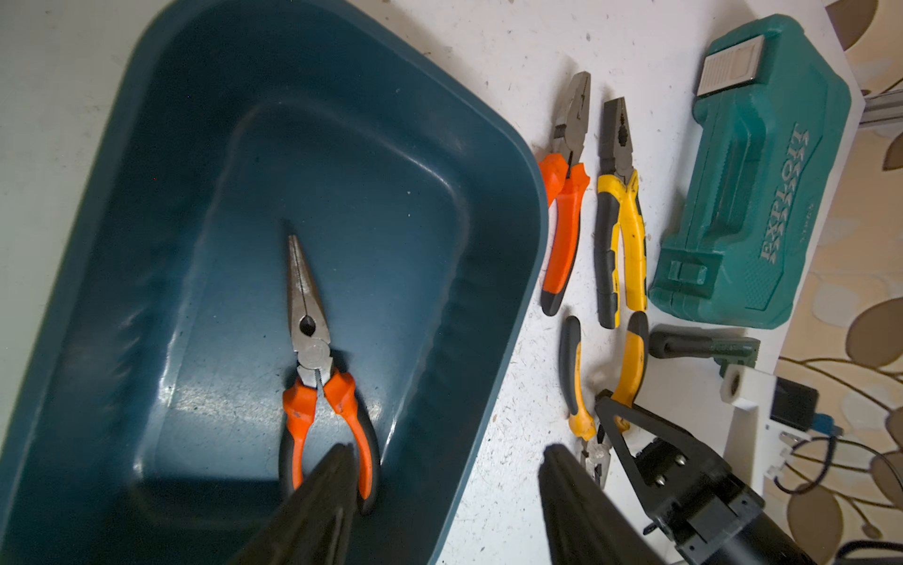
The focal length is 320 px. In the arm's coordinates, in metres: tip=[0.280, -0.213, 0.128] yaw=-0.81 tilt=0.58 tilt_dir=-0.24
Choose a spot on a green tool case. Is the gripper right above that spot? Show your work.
Green tool case: pixel (772, 122)
Going straight down, the gripper lands at: (362, 339)
Error right in the picture ≈ 0.336 m
Error up in the picture ≈ 0.144 m
Picture right, in the arm's axes = (cos(yaw), sin(yaw)) = (cos(-0.81), sin(-0.81)) = (0.689, -0.724)
Picture up, in the arm's axes = (-sin(yaw), cos(yaw)) = (0.724, 0.689)
Move = error right × picture right + error up × picture up = 0.336 × (0.689, -0.724) + 0.144 × (0.724, 0.689) = (0.336, -0.144) m
Target = tip + move = (0.280, -0.213) + (0.336, -0.144) = (0.616, -0.357) m
Distance to move = √(0.336² + (-0.144)²) = 0.366 m
Lined up (within 0.02 m)? 0.366 ≥ 0.02, so no
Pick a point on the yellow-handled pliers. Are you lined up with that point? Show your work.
Yellow-handled pliers: pixel (619, 216)
Going straight down, the gripper lands at: (362, 339)
Error right in the picture ≈ 0.206 m
Error up in the picture ≈ 0.070 m
Picture right, in the arm's axes = (cos(yaw), sin(yaw)) = (cos(-0.81), sin(-0.81)) = (0.689, -0.724)
Picture up, in the arm's axes = (-sin(yaw), cos(yaw)) = (0.724, 0.689)
Move = error right × picture right + error up × picture up = 0.206 × (0.689, -0.724) + 0.070 × (0.724, 0.689) = (0.193, -0.101) m
Target = tip + move = (0.280, -0.213) + (0.193, -0.101) = (0.473, -0.314) m
Distance to move = √(0.193² + (-0.101)²) = 0.218 m
Lined up (within 0.02 m)? 0.218 ≥ 0.02, so no
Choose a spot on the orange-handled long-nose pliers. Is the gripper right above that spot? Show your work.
Orange-handled long-nose pliers: pixel (566, 179)
Going straight down, the gripper lands at: (362, 339)
Error right in the picture ≈ 0.146 m
Error up in the picture ≈ 0.094 m
Picture right, in the arm's axes = (cos(yaw), sin(yaw)) = (cos(-0.81), sin(-0.81)) = (0.689, -0.724)
Picture up, in the arm's axes = (-sin(yaw), cos(yaw)) = (0.724, 0.689)
Move = error right × picture right + error up × picture up = 0.146 × (0.689, -0.724) + 0.094 × (0.724, 0.689) = (0.169, -0.041) m
Target = tip + move = (0.280, -0.213) + (0.169, -0.041) = (0.449, -0.254) m
Distance to move = √(0.169² + (-0.041)²) = 0.174 m
Lined up (within 0.02 m)? 0.174 ≥ 0.02, so no
